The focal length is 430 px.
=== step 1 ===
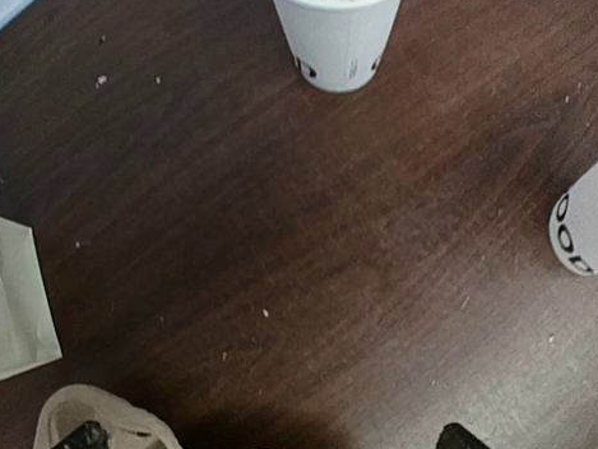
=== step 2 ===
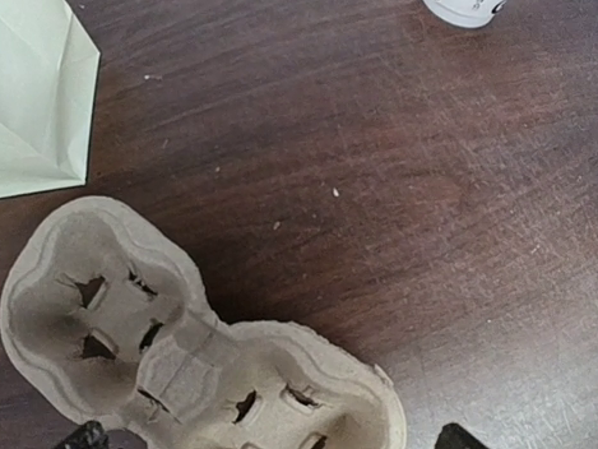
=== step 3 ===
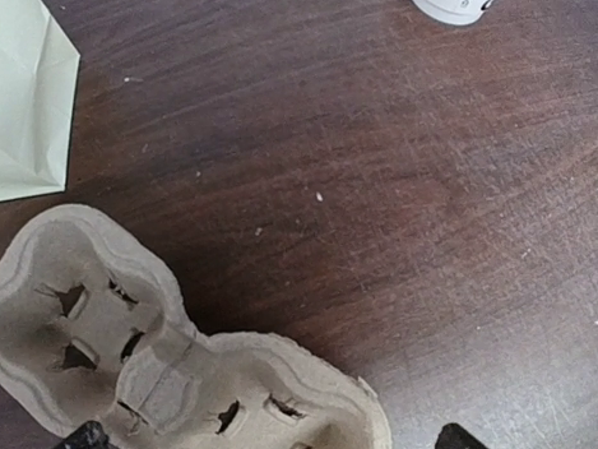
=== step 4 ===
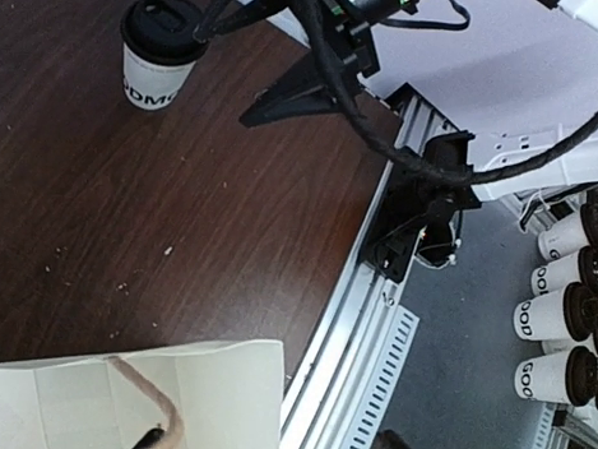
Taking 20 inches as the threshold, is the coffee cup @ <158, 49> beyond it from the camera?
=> No
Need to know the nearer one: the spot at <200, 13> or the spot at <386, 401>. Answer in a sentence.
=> Pretty sure it's the spot at <200, 13>.
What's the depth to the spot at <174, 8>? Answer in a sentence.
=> The camera is 14.3 inches from the spot at <174, 8>.
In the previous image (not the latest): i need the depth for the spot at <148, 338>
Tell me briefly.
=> About 7.8 inches from the camera.
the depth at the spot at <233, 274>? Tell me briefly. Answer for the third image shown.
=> Estimated at 9.1 inches.
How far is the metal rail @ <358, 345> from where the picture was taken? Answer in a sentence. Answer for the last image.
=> It's 19.2 inches away.
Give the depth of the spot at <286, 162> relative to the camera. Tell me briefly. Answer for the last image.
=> Somewhere near 20.4 inches.
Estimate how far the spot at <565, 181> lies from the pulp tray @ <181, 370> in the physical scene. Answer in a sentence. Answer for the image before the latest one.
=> It comes to 10.1 inches.
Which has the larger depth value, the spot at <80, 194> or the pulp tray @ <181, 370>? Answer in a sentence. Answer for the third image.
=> The spot at <80, 194> is the more distant one.
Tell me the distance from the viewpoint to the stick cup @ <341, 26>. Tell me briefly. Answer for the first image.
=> 8.4 inches or so.
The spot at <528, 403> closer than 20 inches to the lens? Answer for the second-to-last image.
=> Yes
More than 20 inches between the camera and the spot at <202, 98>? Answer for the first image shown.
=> No
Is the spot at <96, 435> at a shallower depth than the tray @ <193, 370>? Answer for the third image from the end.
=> Yes
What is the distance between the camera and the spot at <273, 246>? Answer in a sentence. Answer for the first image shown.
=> It's 11.1 inches away.
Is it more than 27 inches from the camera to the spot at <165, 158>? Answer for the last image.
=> No
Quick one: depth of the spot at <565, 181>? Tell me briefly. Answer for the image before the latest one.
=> 9.8 inches from the camera.
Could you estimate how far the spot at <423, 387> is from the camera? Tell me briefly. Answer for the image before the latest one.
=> Estimated at 8.5 inches.
